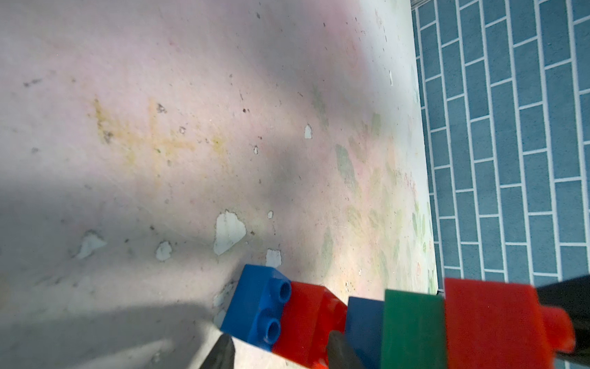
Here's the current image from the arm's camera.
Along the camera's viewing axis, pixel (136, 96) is 0.08 m out.
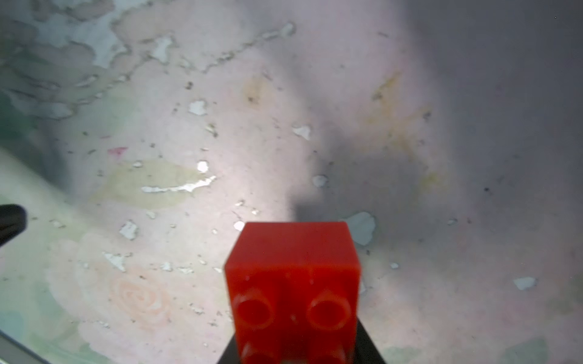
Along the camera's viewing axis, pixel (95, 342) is 0.15 m out.
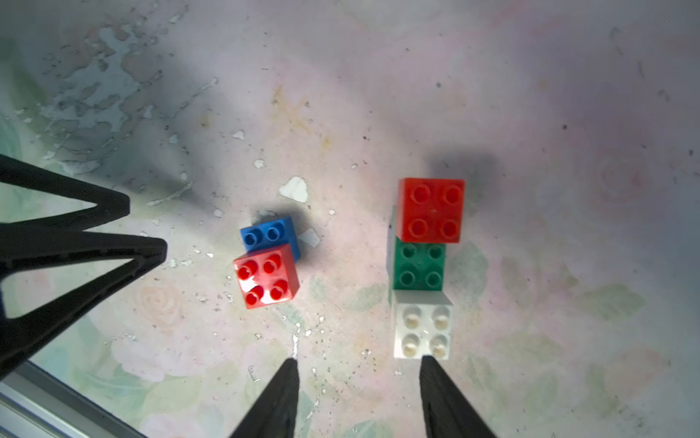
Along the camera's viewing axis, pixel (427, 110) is 0.18 m out.
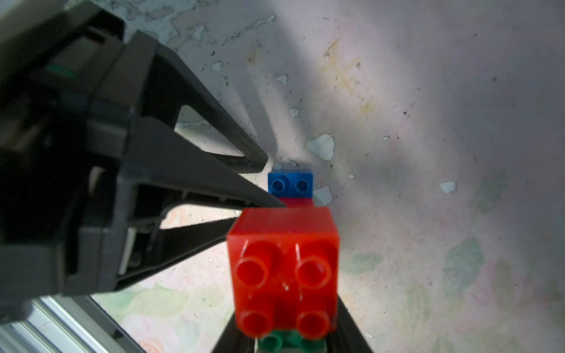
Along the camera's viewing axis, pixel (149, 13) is 0.14 m out.
